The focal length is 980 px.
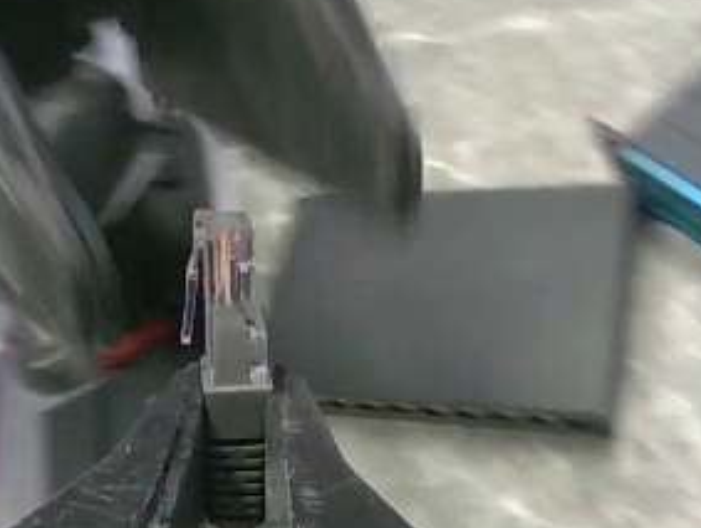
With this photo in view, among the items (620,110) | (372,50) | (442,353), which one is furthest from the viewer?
(620,110)

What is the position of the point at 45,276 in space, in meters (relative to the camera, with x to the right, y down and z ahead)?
(-0.032, 0.001, 0.100)

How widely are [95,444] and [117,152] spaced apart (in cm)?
15.3

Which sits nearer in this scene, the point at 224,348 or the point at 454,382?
the point at 224,348

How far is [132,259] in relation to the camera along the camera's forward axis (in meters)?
0.466

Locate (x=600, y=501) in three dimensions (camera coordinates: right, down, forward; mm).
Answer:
(92, 88, 366)

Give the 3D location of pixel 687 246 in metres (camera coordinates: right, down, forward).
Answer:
(0.135, -0.007, 0.402)

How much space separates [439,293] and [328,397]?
0.064 m

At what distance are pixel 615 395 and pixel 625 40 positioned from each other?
186 millimetres

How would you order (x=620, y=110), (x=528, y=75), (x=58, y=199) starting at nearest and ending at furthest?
(x=58, y=199), (x=620, y=110), (x=528, y=75)

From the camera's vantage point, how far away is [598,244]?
0.391 meters

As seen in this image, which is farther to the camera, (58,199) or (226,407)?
(226,407)

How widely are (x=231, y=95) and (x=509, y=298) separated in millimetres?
269

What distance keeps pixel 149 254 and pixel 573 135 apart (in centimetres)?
20.7

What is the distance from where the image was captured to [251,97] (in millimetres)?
137

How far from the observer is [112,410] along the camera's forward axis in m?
0.482

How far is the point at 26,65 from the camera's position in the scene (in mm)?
160

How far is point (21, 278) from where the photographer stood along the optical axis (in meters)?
0.106

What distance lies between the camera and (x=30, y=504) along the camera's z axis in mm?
476

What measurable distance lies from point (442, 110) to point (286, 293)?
126mm

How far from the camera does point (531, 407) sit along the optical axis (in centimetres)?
37.0

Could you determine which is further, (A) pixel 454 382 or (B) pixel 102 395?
(B) pixel 102 395

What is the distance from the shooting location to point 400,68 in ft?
1.717
